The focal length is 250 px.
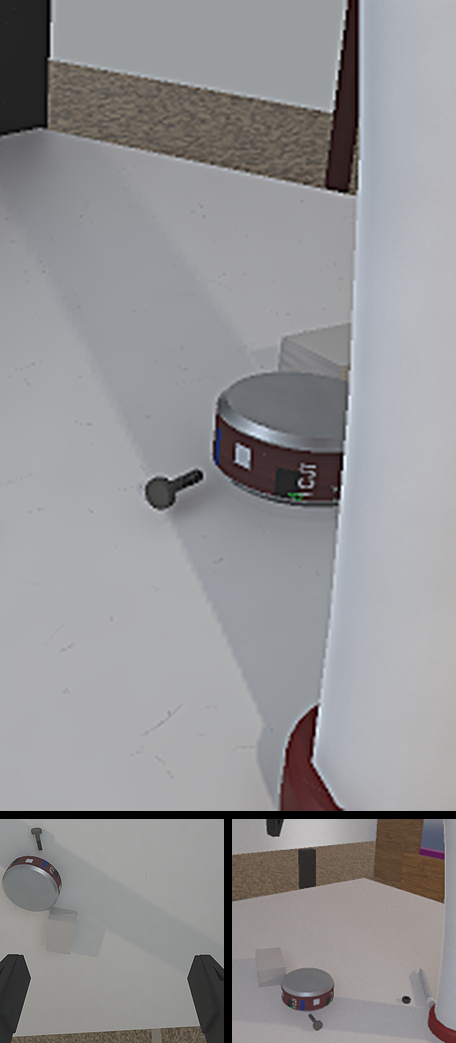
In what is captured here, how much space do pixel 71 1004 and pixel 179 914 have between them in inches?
15.11

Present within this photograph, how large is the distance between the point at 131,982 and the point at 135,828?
1.182 feet

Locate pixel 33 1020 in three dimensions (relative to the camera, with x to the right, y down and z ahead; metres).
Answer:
(-0.226, 0.260, 0.734)

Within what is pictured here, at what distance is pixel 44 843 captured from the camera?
0.37m

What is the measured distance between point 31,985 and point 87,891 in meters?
0.31

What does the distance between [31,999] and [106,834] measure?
0.48 metres

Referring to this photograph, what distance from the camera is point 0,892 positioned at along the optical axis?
42.9 centimetres

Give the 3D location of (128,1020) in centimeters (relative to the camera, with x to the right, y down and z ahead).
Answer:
(4.7, 25.4, 72.0)

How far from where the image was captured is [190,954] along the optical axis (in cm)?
52.5

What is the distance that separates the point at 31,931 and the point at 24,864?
0.17m

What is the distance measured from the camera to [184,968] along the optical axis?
0.56 m

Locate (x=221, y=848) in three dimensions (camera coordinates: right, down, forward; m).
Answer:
(0.159, -0.120, 0.367)

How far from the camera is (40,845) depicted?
0.36 metres

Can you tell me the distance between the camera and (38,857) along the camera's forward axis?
37.8cm

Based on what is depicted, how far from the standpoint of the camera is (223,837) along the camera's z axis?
35.6 cm

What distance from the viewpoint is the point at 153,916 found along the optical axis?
1.502ft

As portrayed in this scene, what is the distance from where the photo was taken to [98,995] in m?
0.64

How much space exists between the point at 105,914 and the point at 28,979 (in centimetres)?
34.7
